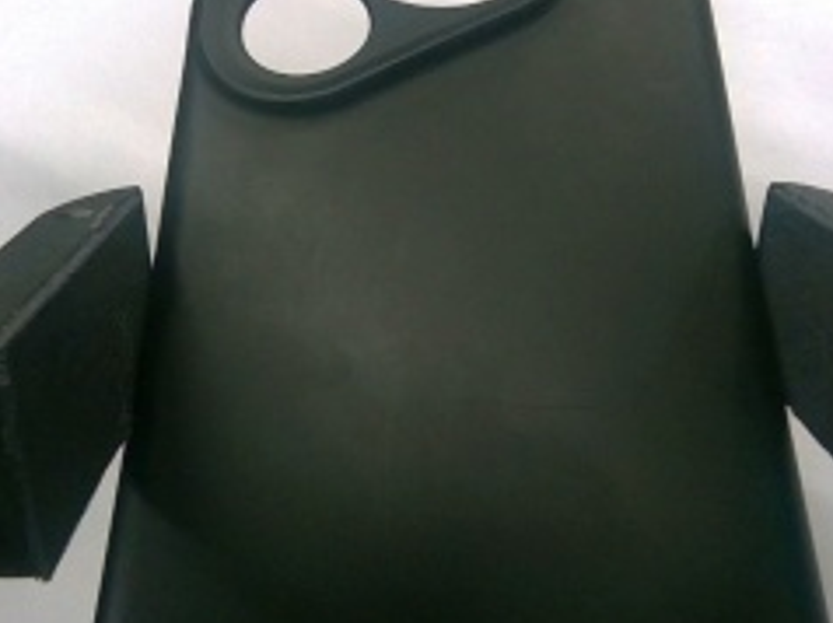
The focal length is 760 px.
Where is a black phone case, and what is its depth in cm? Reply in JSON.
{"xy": [463, 467], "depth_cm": 7.3}
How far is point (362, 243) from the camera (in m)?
0.082
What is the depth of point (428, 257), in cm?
8.2
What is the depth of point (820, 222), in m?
0.079
